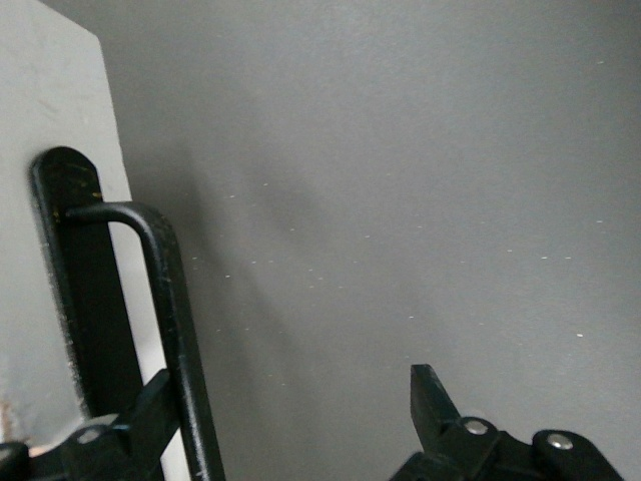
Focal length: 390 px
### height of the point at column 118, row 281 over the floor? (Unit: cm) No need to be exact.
14 centimetres

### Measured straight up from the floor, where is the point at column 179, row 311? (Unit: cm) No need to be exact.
16 centimetres

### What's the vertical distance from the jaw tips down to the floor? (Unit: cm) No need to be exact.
13 centimetres

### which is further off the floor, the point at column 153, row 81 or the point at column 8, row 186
The point at column 8, row 186

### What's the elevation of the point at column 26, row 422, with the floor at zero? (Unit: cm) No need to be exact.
18 centimetres

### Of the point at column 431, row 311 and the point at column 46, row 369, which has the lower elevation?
The point at column 431, row 311

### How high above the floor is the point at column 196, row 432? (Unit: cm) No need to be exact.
16 centimetres

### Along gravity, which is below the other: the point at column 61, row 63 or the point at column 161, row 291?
The point at column 61, row 63

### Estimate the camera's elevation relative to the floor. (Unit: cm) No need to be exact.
28 centimetres

